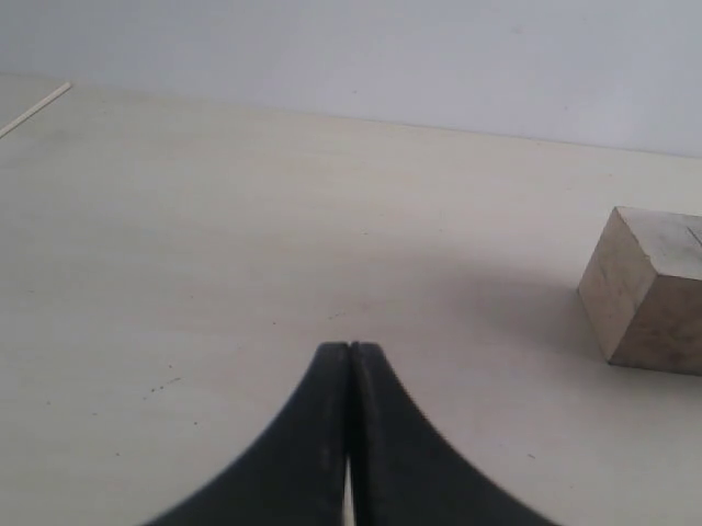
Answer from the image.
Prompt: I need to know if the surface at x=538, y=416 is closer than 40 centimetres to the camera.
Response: Yes

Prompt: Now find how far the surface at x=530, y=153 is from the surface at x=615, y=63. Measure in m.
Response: About 0.134 metres apart.

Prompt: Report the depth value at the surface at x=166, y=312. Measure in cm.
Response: About 36.9 centimetres.

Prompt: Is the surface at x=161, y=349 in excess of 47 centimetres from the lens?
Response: No

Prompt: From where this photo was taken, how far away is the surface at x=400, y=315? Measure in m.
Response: 0.382 metres.

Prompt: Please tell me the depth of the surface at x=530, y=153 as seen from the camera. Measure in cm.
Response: Close to 62.8 centimetres.

